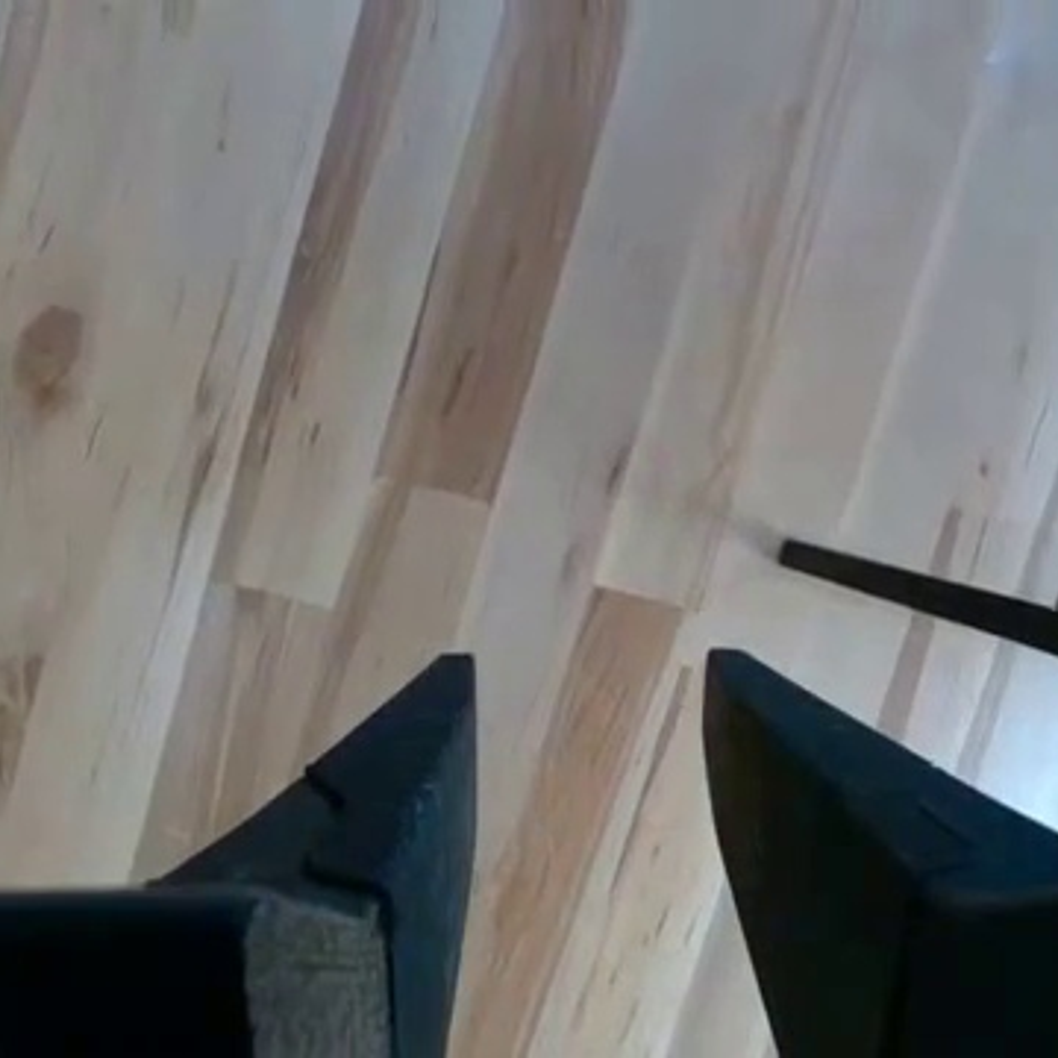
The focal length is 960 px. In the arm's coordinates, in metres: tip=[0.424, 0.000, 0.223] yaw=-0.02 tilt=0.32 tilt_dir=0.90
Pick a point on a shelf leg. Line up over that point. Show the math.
Shelf leg: pixel (991, 612)
Where the gripper would land: (404, 517)
Error right in the image ≈ 0.142 m
Error up in the image ≈ -0.017 m
Image right, in the arm's axes = (cos(yaw), sin(yaw)) = (cos(-0.02), sin(-0.02)) = (1.000, -0.020)
Image up, in the arm's axes = (-sin(yaw), cos(yaw)) = (0.020, 1.000)
Move = error right × image right + error up × image up = 0.142 × (1.000, -0.020) + (-0.017) × (0.020, 1.000) = (0.142, -0.020) m
Target = tip + move = (0.424, 0.000) + (0.142, -0.020) = (0.566, -0.020) m
Distance to move = √(0.142² + (-0.020)²) = 0.143 m
Lined up already (within 0.02 m)? 0.143 ≥ 0.02, so no
